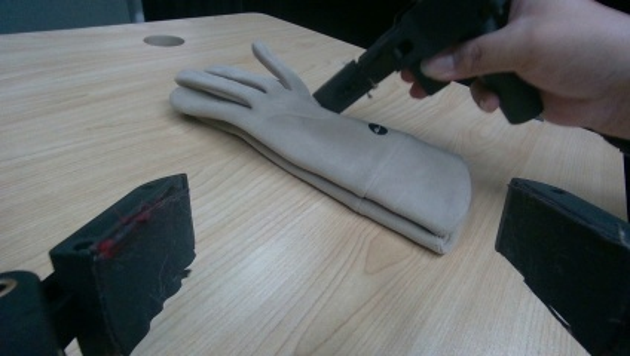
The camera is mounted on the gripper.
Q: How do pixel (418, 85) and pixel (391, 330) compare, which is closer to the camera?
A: I'd say pixel (391, 330).
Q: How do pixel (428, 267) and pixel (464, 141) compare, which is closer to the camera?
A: I'd say pixel (428, 267).
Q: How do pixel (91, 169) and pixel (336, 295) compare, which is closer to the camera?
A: I'd say pixel (336, 295).
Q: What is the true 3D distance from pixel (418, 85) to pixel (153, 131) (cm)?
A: approx 20.5cm
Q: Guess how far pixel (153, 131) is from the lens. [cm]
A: About 25.4cm from the camera.
